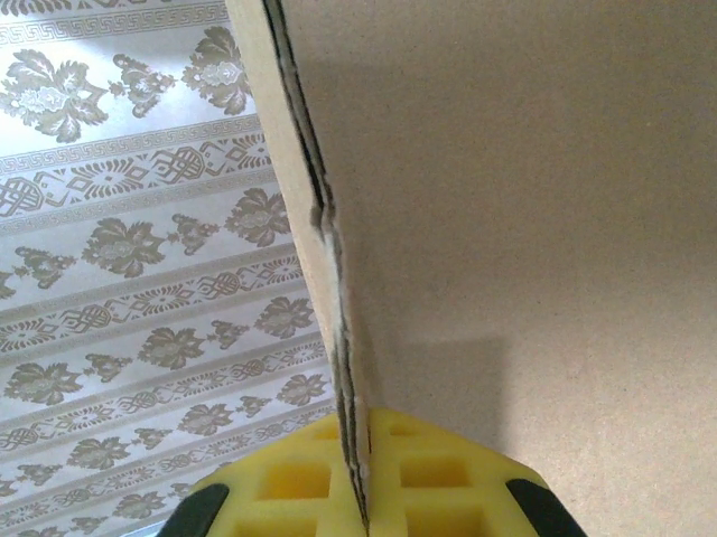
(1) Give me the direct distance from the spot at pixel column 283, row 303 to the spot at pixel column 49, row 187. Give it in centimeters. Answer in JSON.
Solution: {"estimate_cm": 25.7}
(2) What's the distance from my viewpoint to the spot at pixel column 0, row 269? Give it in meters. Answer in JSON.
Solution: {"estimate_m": 0.391}
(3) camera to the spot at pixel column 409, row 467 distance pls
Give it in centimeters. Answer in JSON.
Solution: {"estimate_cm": 7.1}
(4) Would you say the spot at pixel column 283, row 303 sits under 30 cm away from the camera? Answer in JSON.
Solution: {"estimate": false}
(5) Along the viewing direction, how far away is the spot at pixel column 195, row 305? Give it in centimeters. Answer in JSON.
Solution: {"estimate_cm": 48.4}
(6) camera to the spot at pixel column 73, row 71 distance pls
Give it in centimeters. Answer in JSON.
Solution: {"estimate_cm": 32.8}
